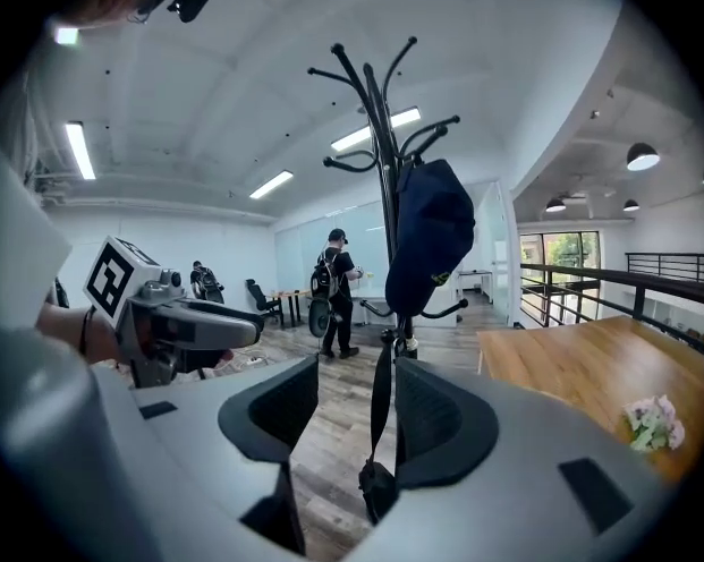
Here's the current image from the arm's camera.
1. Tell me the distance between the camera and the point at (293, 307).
371 centimeters
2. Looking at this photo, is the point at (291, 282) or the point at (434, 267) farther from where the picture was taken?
The point at (291, 282)
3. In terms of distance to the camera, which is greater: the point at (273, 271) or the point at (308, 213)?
The point at (273, 271)
